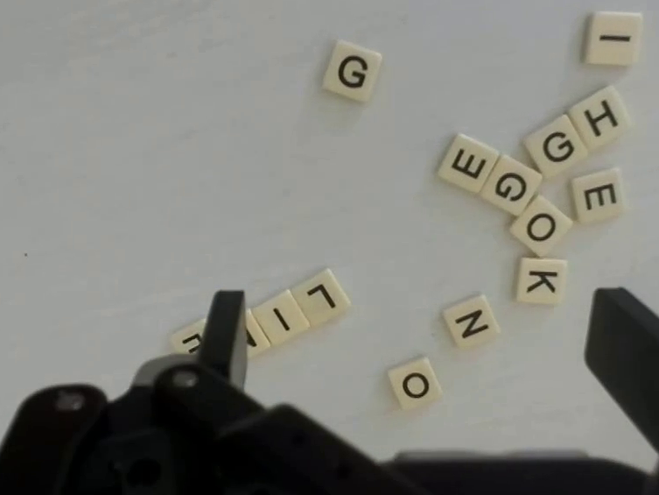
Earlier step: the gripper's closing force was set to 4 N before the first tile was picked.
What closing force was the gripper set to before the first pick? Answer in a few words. 4 N
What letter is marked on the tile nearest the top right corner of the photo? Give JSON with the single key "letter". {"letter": "I"}
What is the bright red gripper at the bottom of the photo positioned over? The gripper is black, not red, and it is over a pale surface with letter tiles on it.
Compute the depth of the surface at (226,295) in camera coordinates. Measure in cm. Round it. about 15 cm
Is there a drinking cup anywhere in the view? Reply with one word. No
